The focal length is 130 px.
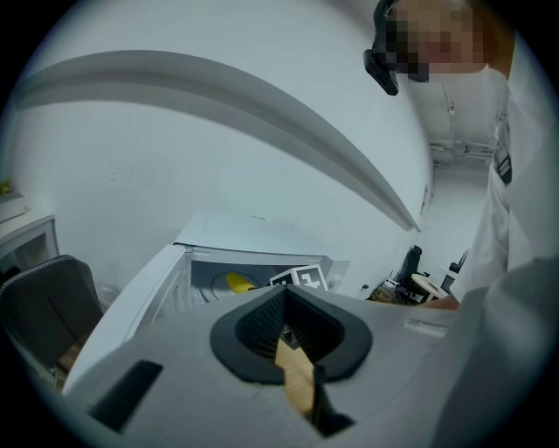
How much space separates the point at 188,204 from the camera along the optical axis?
47.6cm

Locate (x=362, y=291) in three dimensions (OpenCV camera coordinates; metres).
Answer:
(1.125, 0.961, 1.543)

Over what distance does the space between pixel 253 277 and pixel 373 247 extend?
4.447 ft

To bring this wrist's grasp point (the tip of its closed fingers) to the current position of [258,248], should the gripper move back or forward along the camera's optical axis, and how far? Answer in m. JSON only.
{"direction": "forward", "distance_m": 0.164}

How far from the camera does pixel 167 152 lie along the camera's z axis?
0.385 meters

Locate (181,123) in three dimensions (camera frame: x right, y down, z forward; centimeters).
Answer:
(-39.8, -39.2, 37.3)

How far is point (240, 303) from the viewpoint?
0.078m

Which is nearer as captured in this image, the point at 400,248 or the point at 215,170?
the point at 215,170

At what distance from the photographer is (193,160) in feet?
1.445

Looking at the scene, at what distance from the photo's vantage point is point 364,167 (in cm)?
75.1

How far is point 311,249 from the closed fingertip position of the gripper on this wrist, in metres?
0.273

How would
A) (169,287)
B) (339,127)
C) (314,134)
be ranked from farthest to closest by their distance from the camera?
(314,134) → (339,127) → (169,287)

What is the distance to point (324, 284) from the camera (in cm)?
22.5

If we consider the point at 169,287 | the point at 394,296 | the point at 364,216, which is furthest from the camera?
the point at 394,296

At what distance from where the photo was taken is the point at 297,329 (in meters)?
0.088

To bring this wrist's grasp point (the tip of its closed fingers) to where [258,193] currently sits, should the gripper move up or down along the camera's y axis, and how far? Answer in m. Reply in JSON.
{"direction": "up", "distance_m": 0.187}

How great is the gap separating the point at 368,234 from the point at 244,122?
4.296 ft

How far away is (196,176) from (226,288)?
0.442 metres

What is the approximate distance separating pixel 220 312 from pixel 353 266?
1.378 meters

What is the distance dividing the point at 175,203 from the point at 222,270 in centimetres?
33.3

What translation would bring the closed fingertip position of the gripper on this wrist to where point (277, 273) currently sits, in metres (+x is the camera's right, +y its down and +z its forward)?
(-0.025, 0.139, 0.371)

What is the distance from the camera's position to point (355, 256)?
1.130 meters

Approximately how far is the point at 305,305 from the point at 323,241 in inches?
32.84

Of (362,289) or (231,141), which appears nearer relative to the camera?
(231,141)

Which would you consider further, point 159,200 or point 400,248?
point 400,248

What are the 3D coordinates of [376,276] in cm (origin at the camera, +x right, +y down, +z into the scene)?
(140.1, 78.9, 162.5)

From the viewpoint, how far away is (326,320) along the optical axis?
0.064 metres
